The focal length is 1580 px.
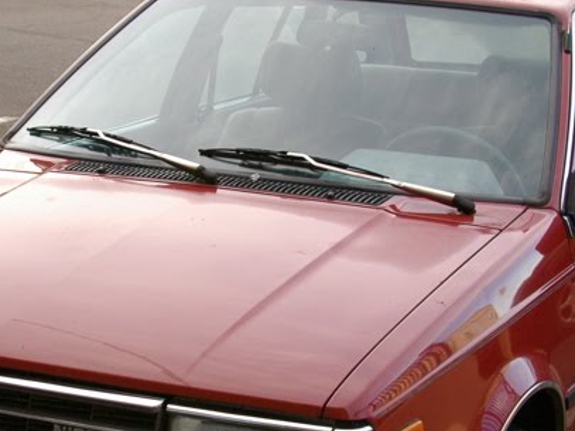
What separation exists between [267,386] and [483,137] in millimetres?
1559

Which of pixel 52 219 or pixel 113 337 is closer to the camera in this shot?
pixel 113 337

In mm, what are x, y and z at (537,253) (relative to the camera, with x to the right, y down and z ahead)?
(645, 100, 4138)

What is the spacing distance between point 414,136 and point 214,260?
99 centimetres

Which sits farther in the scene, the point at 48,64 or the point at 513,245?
the point at 48,64

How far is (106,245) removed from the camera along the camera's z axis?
397 centimetres

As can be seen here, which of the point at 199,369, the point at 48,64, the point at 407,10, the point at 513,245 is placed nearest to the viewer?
the point at 199,369

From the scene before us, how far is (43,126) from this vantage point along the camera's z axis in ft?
16.3

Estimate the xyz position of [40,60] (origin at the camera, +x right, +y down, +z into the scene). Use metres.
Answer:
(-2.14, -1.35, 13.68)

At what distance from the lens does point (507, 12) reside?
490 centimetres

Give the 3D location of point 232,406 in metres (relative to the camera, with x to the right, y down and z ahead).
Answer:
(-0.11, 0.39, 3.27)

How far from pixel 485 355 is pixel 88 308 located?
0.93 meters

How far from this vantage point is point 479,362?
368 cm

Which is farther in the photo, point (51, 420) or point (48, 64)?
point (48, 64)

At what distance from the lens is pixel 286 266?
3879 millimetres

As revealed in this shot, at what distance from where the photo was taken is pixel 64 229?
4092mm

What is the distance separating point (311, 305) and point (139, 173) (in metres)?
1.09

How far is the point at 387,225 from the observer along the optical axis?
4.20 meters

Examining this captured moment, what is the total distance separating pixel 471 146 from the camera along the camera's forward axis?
4587mm

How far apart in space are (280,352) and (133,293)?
0.44m

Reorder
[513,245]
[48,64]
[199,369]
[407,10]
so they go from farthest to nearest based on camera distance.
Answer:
[48,64], [407,10], [513,245], [199,369]

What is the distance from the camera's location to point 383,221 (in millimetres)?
4231

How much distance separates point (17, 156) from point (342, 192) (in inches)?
42.3
